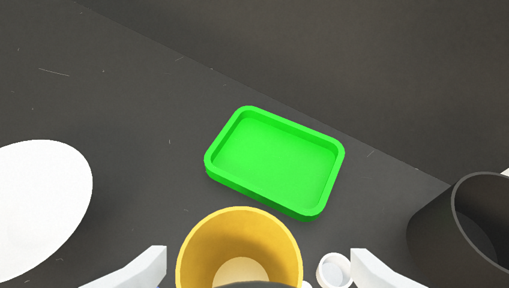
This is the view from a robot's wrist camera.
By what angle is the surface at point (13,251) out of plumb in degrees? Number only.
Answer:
41
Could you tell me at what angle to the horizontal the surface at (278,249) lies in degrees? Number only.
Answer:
82
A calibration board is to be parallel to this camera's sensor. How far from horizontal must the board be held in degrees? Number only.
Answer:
34
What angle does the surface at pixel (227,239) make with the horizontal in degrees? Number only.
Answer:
82
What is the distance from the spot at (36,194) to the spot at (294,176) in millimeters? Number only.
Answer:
293
